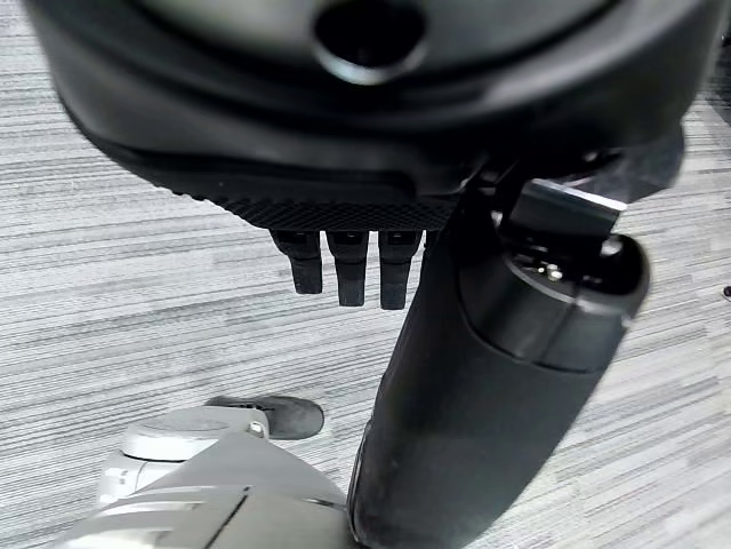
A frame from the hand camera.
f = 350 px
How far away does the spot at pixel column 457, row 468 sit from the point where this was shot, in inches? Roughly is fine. 3
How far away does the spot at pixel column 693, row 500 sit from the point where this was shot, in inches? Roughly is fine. 32
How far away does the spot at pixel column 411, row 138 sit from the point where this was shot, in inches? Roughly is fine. 2
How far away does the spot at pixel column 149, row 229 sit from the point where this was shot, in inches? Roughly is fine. 21
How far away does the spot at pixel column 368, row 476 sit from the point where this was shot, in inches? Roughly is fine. 4
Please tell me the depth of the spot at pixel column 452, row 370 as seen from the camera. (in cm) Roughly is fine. 6
